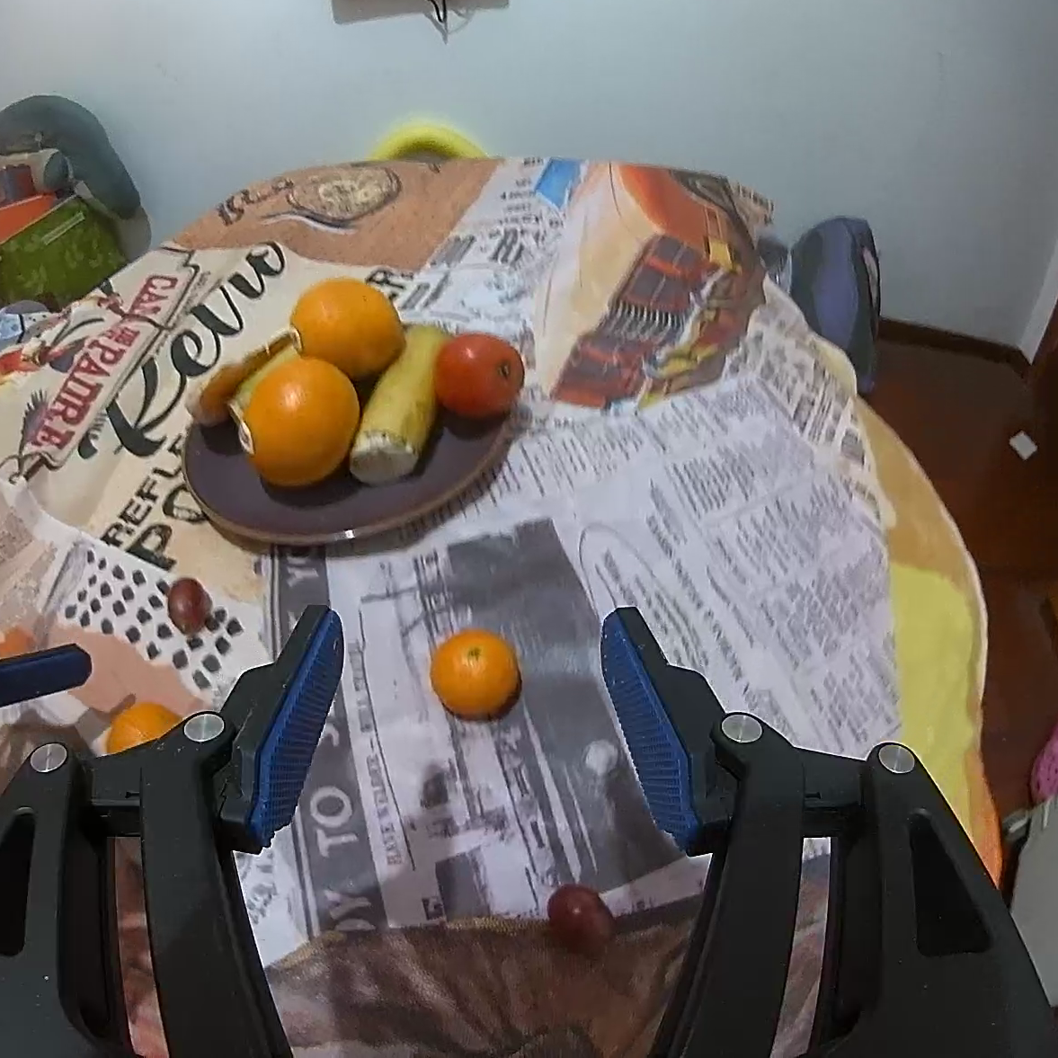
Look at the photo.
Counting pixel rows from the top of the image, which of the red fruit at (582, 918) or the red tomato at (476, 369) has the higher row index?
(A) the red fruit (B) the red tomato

A

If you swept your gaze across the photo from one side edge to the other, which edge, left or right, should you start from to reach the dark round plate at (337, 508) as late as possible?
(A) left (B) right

B

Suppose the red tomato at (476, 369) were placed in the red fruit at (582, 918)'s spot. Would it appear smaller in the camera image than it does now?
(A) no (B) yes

A

